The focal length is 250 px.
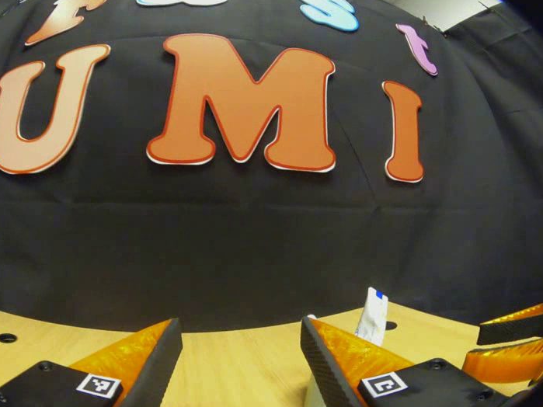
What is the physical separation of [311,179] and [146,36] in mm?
518

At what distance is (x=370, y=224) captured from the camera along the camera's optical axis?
603 millimetres

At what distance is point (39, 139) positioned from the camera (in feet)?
1.031

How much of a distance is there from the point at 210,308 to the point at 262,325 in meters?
0.144

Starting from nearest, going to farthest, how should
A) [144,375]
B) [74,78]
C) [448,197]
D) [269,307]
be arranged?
[144,375]
[74,78]
[269,307]
[448,197]

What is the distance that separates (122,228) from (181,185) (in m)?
0.148

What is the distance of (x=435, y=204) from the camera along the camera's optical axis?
2.320 feet

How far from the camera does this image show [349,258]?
1.956 feet

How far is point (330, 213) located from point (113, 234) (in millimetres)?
461

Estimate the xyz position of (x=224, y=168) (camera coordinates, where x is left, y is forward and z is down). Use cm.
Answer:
(8.8, 45.9, -7.7)

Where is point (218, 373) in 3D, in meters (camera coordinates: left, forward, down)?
(0.082, 0.336, 0.341)

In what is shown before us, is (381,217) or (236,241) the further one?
(381,217)

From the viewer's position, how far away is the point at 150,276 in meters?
0.429

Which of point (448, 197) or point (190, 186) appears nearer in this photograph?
point (190, 186)

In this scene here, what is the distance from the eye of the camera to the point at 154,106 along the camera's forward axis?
0.398m

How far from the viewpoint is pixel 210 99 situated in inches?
16.98

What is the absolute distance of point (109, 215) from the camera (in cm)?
39.0

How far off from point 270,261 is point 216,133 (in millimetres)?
317

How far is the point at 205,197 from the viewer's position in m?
0.453

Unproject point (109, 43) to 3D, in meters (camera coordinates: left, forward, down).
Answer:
(0.328, 0.340, -0.403)

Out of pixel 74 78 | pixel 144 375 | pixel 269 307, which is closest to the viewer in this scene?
pixel 144 375

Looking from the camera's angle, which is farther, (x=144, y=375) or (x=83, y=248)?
(x=83, y=248)

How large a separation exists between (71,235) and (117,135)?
240 millimetres
